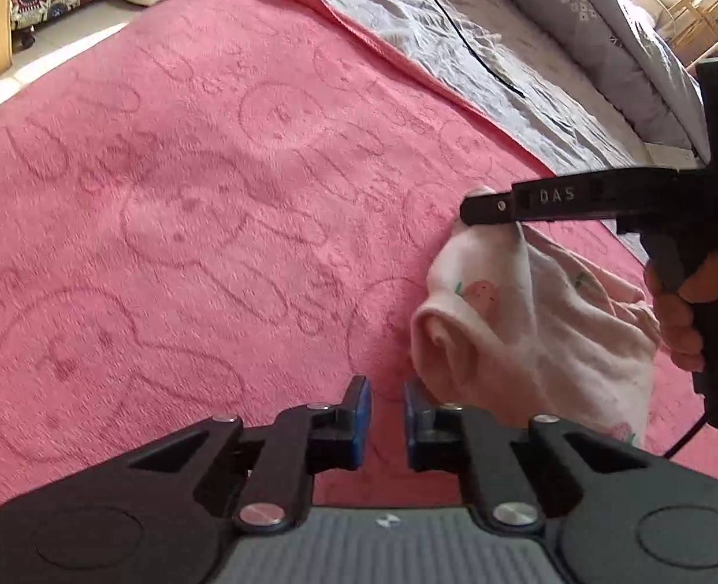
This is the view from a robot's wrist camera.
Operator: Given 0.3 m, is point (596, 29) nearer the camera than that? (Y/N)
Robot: N.
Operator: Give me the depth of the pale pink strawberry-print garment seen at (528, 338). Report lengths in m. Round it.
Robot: 0.22 m.
